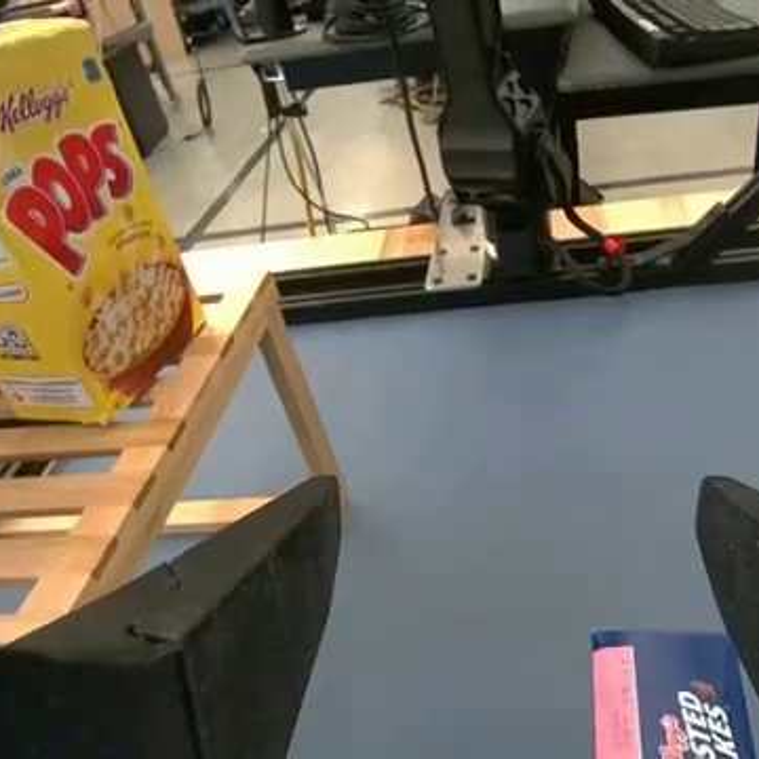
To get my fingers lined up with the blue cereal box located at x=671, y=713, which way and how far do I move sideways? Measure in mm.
Right: 45 mm.

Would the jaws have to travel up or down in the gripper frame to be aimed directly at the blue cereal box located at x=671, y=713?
Down.

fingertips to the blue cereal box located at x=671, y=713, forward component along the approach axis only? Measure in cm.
4.1 cm.

